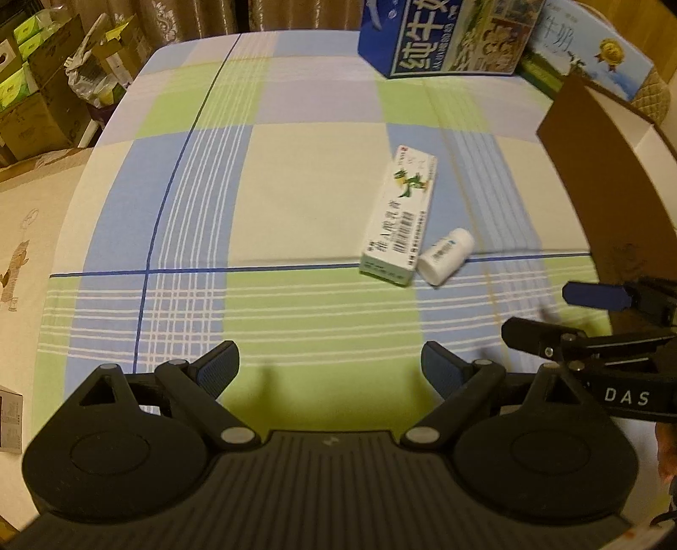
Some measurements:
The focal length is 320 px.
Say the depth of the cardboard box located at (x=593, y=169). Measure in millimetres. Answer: 253
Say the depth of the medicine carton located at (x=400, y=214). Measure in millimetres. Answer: 238
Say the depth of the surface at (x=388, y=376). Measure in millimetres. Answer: 210
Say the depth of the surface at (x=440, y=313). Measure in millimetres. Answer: 234
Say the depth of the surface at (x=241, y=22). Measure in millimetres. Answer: 1030
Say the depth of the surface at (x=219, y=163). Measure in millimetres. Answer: 285
